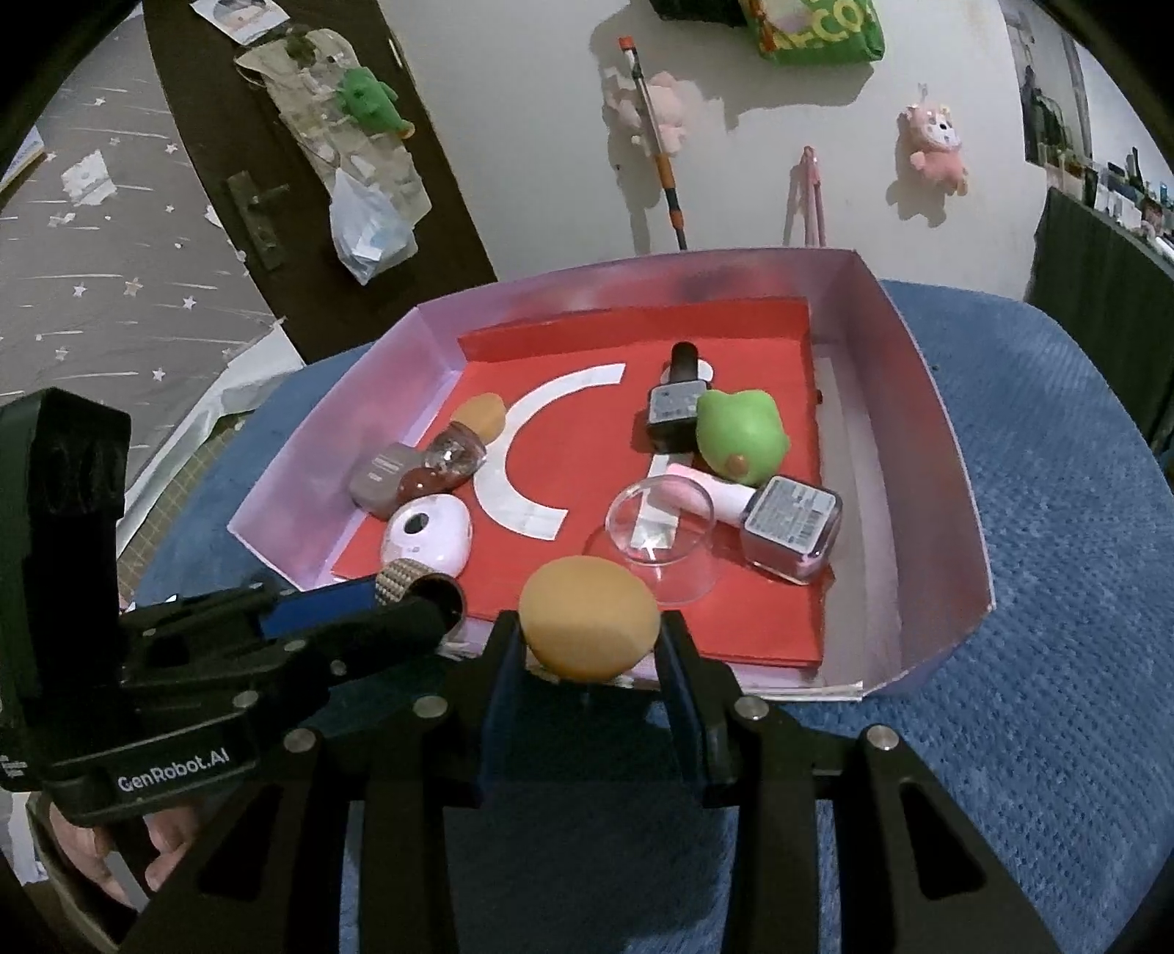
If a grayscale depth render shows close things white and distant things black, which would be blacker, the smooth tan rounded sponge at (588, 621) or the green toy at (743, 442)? the green toy
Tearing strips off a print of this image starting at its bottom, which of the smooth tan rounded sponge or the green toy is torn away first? the smooth tan rounded sponge
